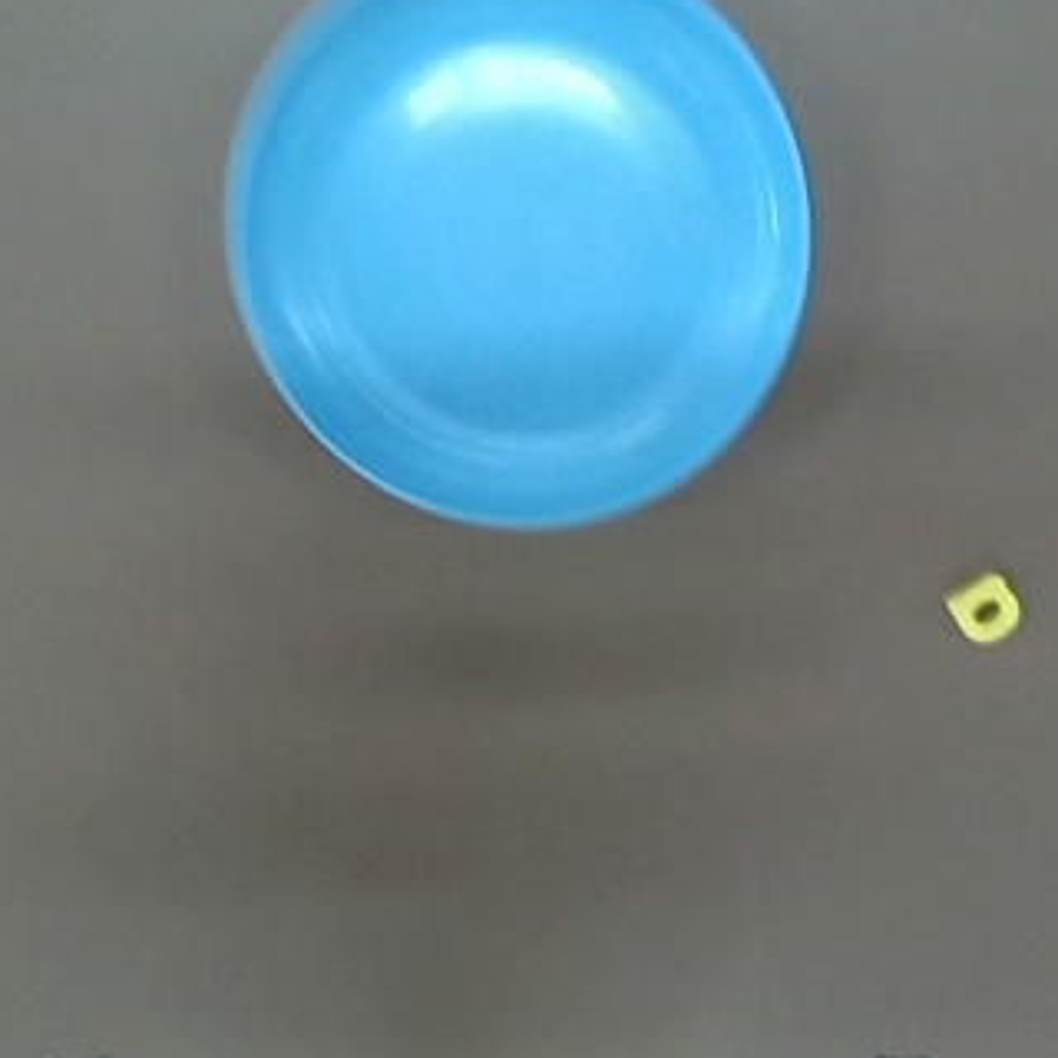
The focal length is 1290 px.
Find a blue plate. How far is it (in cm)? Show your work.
Location: (517, 226)
Edges: (226, 229), (811, 229)
Size in pixels = 811 - 226 = 585 px
Real size: about 19.8 cm
Depth = focal length * real size / size in pixels = 1290 * 19.8 / 585 = 43.7 cm
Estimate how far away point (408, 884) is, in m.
0.557
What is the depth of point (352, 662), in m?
0.518
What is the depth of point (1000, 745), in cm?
53.6
